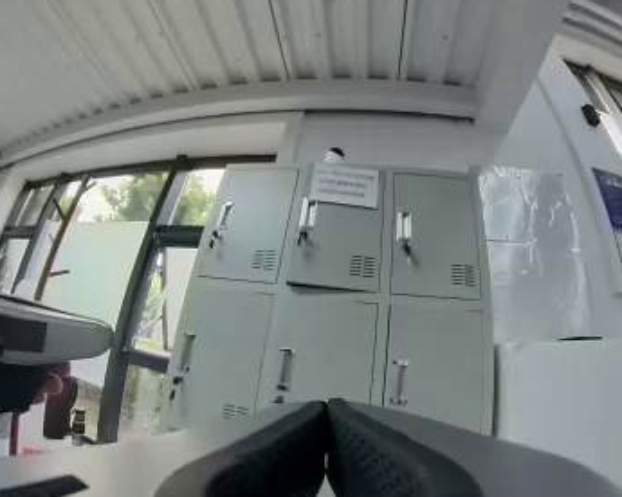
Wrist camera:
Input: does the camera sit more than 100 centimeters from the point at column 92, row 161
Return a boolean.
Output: True
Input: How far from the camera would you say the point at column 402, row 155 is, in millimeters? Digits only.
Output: 1519
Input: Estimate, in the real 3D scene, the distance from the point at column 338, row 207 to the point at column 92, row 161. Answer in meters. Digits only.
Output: 2.801
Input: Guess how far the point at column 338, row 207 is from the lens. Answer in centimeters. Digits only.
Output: 83.4
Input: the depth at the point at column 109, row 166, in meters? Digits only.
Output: 2.377
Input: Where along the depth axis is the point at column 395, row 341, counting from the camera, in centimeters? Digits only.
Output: 65.7
